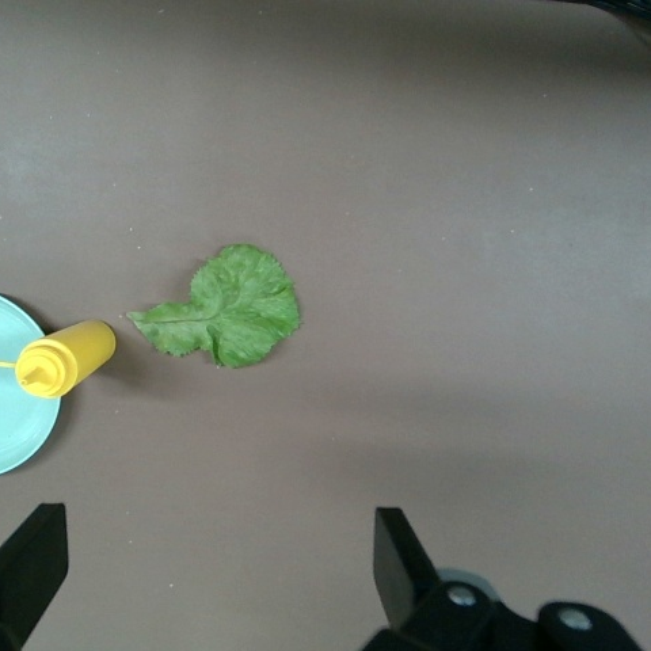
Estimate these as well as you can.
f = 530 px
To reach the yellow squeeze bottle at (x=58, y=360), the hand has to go left.
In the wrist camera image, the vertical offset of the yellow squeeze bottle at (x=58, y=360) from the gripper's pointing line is 0.6 cm up.
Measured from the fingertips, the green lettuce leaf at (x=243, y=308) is 38.2 cm away.
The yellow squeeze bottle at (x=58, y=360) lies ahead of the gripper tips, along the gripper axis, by 25.2 cm.
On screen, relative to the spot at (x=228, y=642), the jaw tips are higher.
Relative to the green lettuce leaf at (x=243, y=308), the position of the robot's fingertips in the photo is lower.
